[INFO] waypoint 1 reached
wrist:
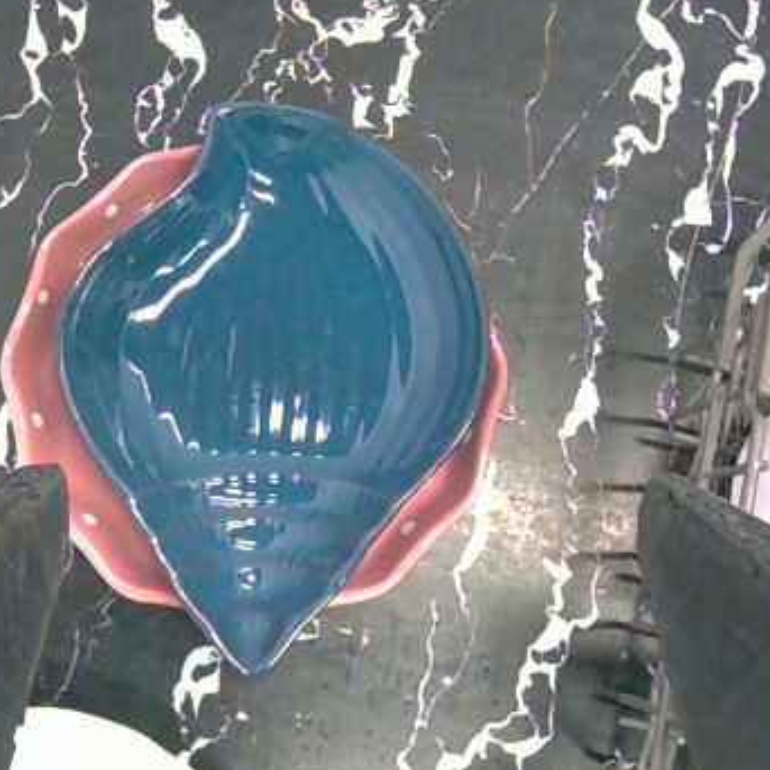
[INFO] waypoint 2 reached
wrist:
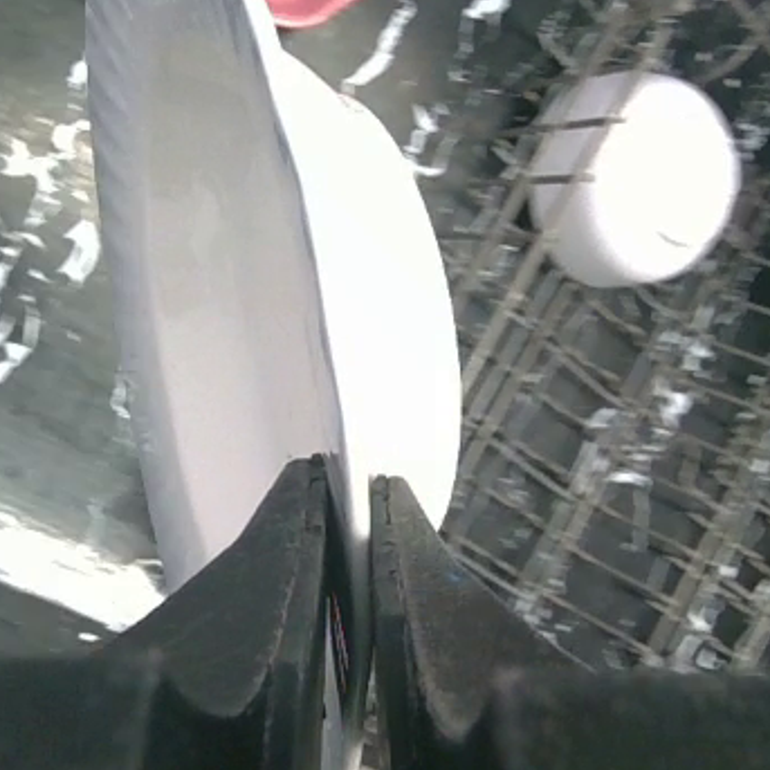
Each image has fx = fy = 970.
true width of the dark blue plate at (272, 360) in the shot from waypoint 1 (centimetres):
14.8
